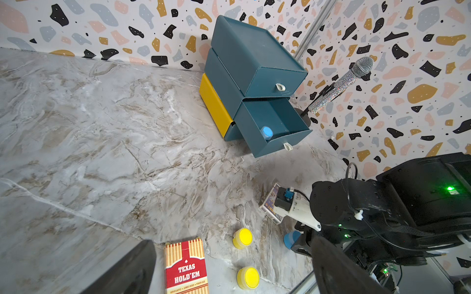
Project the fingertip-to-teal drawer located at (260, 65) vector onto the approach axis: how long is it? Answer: The teal drawer located at (260, 65) lies ahead of the gripper tips, along the gripper axis, by 12.2 inches.
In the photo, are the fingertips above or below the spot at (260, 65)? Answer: The fingertips appear below the spot at (260, 65) in the photo.
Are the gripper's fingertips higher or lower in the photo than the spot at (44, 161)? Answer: In the photo, the gripper's fingertips appear lower than the spot at (44, 161).
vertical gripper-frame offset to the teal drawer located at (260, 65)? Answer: Measured in the wrist cam image, the teal drawer located at (260, 65)'s vertical distance from the end effector's aim line is 3.3 inches up.
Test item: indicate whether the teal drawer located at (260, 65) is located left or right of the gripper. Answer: Measured against the claw, the teal drawer located at (260, 65) lies right.
